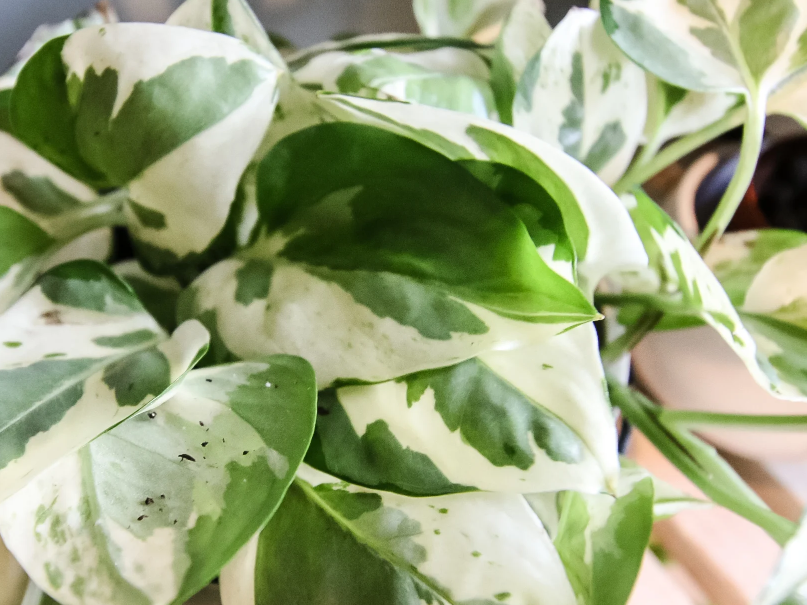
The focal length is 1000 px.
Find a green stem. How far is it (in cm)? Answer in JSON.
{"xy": [738, 175], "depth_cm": 23.2}
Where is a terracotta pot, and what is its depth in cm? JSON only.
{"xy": [734, 385], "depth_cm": 30.8}
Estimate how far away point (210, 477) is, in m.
0.170
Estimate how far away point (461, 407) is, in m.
0.180
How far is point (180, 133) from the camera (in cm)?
18.3
